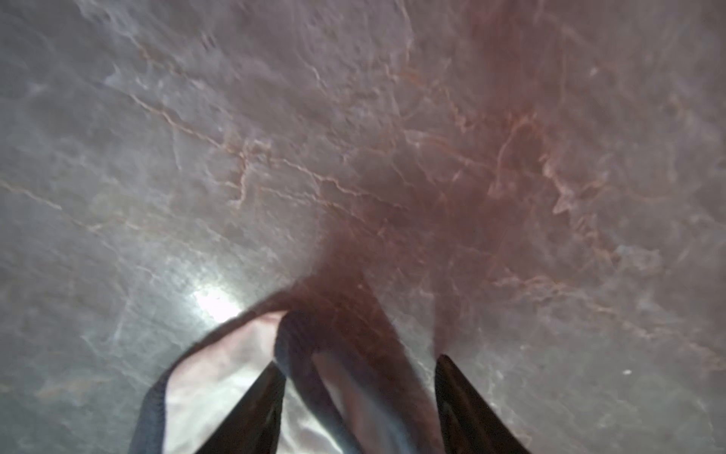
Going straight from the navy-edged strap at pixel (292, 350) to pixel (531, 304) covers 3.6 inches.
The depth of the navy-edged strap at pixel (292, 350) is 3.4 inches.
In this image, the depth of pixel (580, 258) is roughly 3.8 inches.
